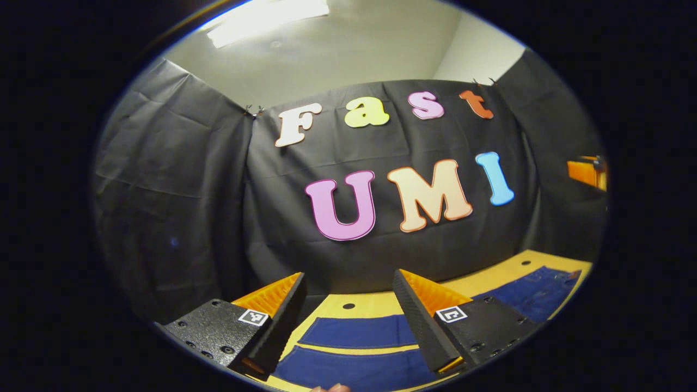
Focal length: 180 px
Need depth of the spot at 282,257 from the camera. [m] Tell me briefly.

Maybe 0.781 metres.

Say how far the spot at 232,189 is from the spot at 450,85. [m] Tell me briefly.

roughly 1.469 metres

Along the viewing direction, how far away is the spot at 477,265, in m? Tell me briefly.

0.595 metres or so.

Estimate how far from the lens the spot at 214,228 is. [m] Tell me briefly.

It's roughly 0.574 metres from the lens.

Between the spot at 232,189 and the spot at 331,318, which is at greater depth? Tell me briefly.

The spot at 232,189 is more distant.

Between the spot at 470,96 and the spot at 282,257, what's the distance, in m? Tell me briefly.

~1.576 metres

